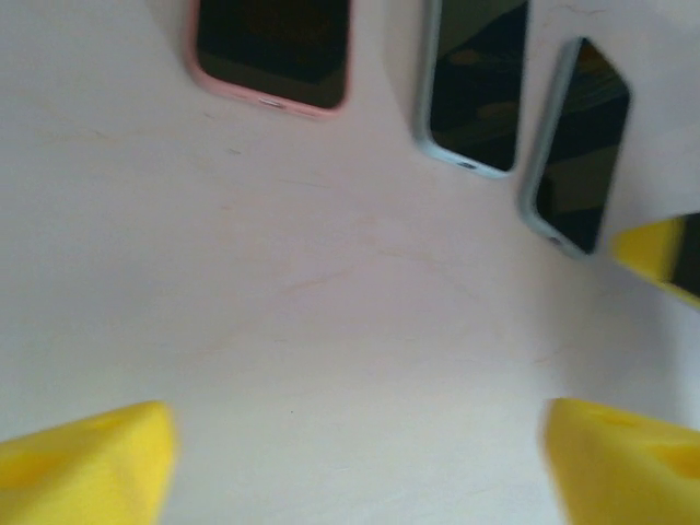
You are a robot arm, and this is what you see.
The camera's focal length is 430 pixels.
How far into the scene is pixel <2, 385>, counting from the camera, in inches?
5.6
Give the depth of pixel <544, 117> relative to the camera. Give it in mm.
287
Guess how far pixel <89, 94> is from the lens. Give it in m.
0.159
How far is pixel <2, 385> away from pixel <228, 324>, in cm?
7.6
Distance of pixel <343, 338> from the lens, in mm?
204
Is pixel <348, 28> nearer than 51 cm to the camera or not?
Yes.
